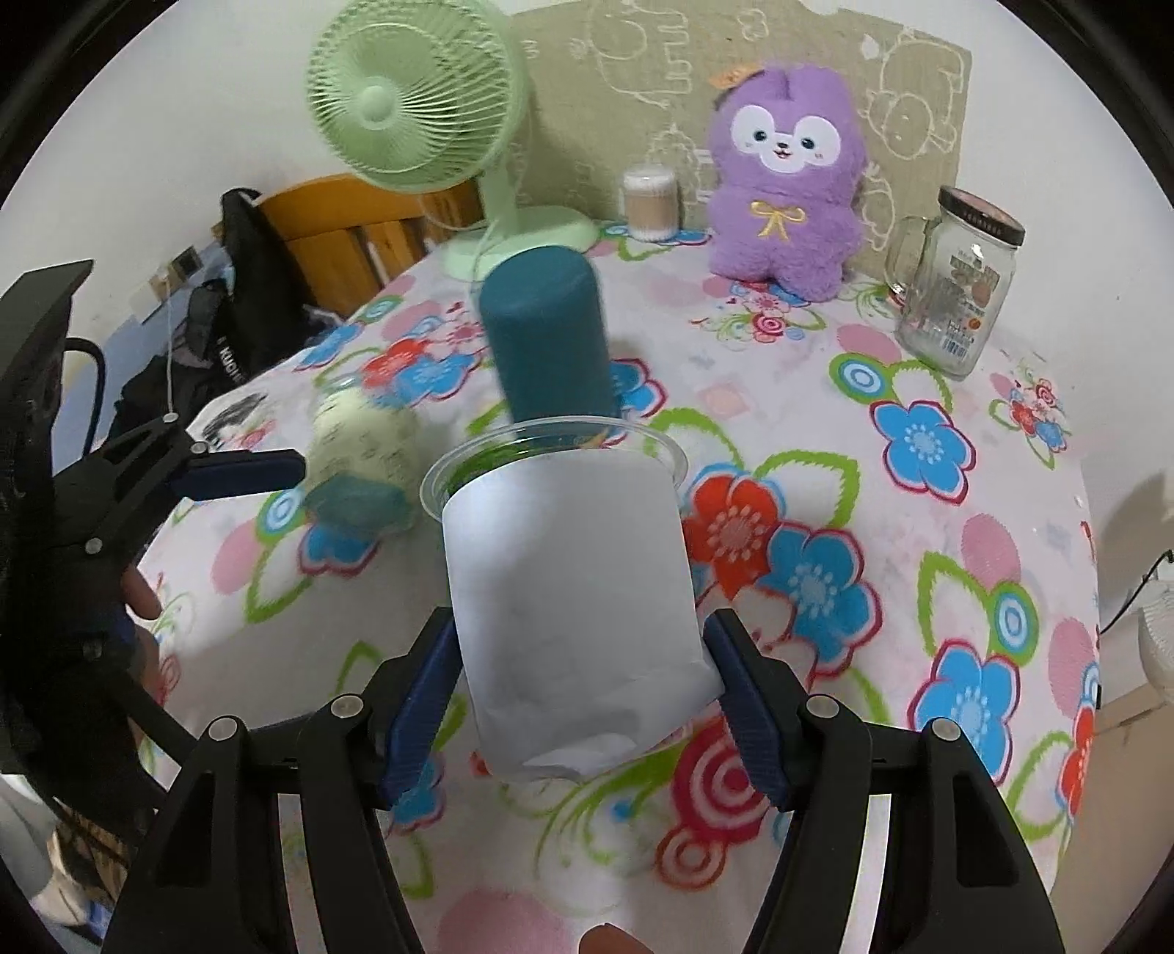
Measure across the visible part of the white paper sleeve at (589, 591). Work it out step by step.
Actual size: about 5.4 cm
Endpoints: (455, 623), (689, 569)
Apparent size = sqrt((689 - 455)^2 + (623 - 569)^2) = 240 px
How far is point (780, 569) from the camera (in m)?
0.20
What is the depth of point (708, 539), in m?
0.22
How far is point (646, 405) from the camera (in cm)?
27.5
